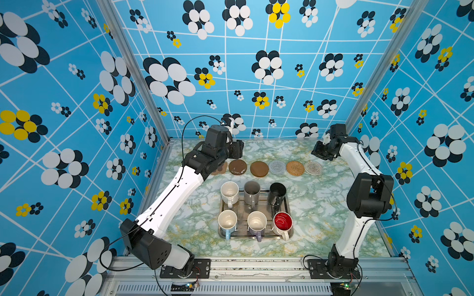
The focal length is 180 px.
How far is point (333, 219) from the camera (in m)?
0.89
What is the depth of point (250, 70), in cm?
91.8
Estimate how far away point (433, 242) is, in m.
0.66
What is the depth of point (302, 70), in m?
0.92
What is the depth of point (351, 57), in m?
0.86
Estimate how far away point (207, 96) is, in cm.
102.6
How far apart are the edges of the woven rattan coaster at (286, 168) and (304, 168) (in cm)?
10.6
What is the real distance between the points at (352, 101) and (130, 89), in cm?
118.9
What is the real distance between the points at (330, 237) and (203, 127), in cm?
94.1
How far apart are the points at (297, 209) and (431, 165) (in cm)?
54.1
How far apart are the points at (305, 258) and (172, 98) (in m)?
1.03
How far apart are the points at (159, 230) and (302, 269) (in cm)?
63.9
